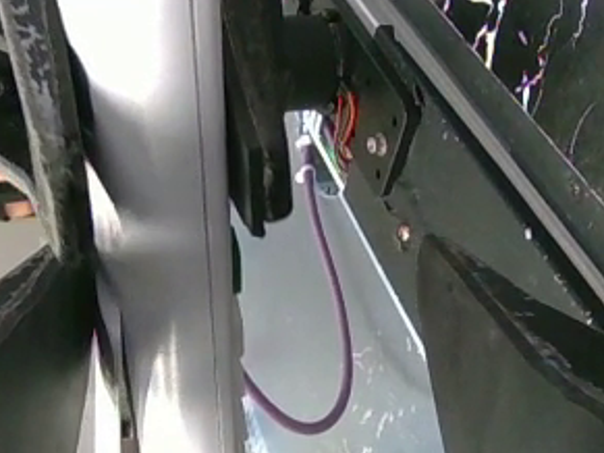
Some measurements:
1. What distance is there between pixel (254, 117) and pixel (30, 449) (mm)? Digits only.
52
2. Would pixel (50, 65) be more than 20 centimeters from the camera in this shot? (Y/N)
N
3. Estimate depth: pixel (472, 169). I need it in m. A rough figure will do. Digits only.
0.41
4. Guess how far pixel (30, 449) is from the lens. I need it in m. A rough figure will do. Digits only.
0.11
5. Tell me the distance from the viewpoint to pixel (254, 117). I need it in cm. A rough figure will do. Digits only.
11
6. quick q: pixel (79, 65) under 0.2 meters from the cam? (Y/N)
Y
